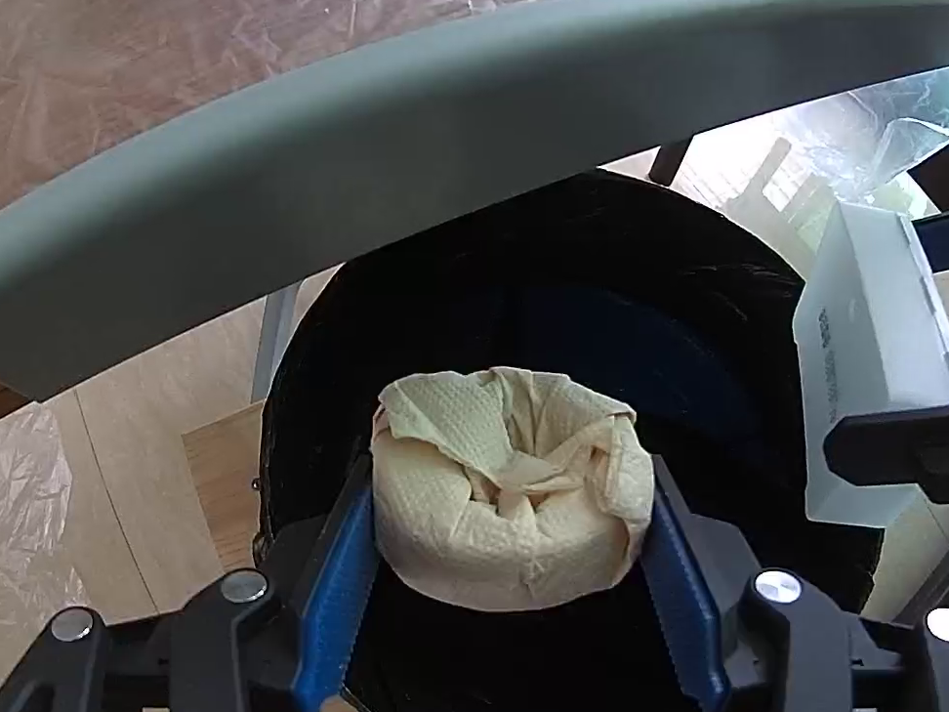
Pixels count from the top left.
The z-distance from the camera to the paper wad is 3.9 inches.
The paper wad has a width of 1.9 inches.
